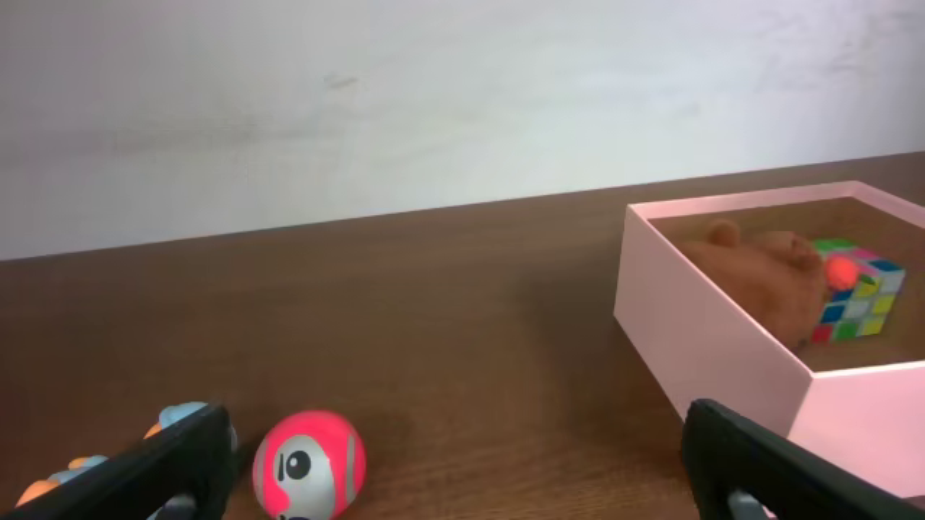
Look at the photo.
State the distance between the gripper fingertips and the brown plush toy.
28.1 centimeters
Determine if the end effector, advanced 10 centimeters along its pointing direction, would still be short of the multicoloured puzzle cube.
yes
